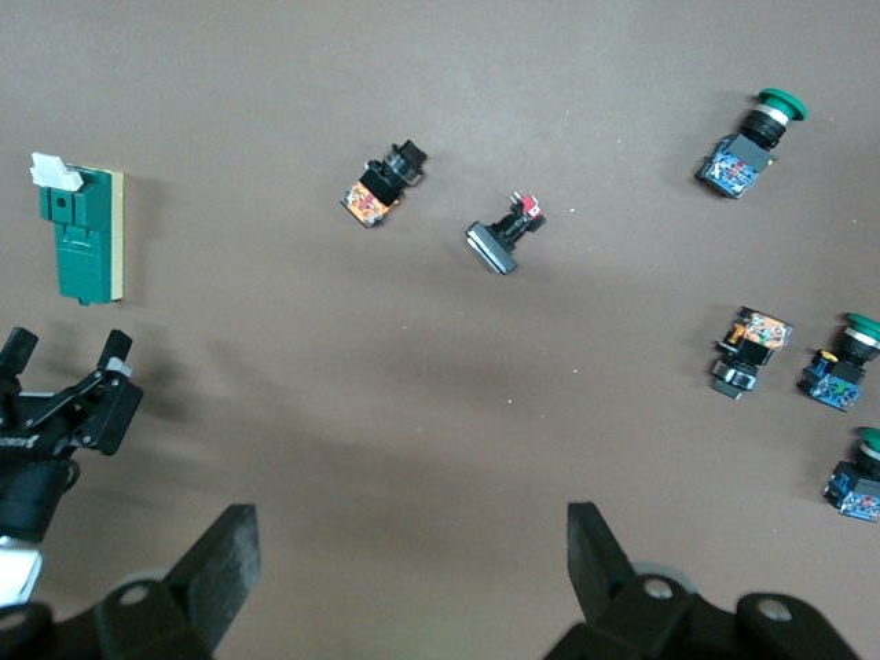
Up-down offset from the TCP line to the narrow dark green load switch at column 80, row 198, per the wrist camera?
up by 5.5 inches
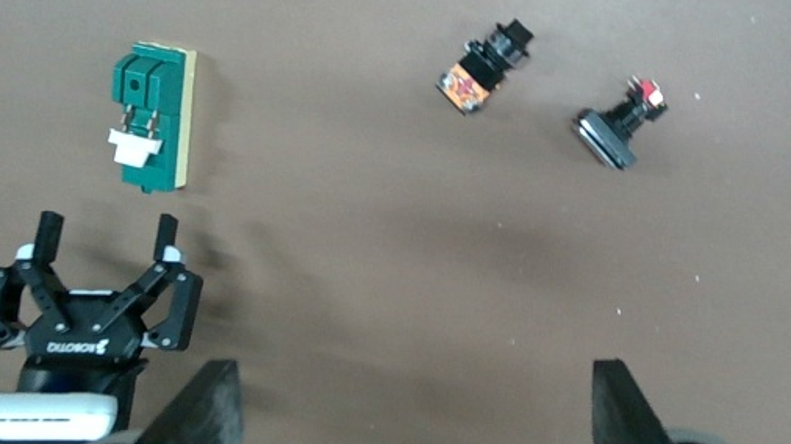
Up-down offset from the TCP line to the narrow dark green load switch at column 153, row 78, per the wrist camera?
up by 3.5 inches
